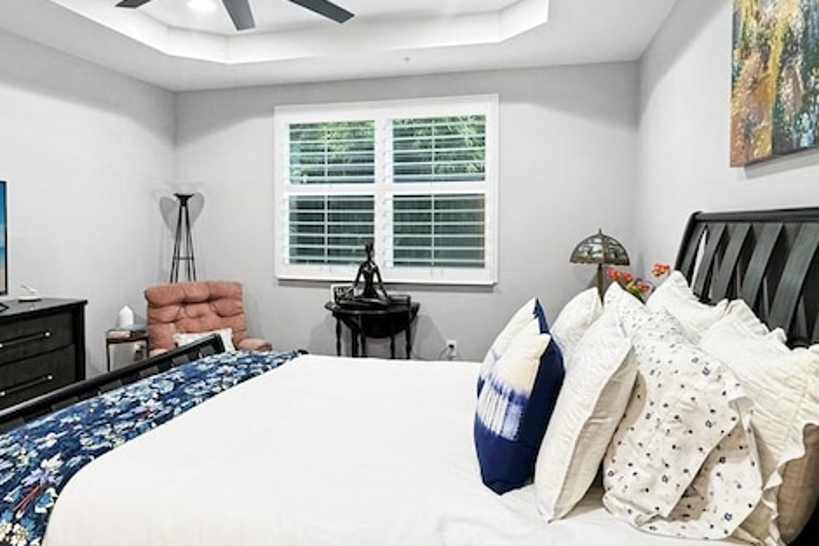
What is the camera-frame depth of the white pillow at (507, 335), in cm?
218.0
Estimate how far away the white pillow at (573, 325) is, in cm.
229.5
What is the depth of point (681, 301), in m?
2.039
